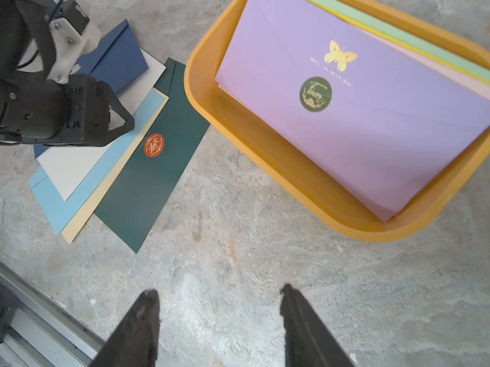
left/right distance from the fingertips to the envelope near column 374, row 115
Answer in cm.
Answer:
12.4 cm right
Along the gripper's pointing direction, would the envelope near column 374, row 115 lie beyond a 20 cm advance?
Answer:
no
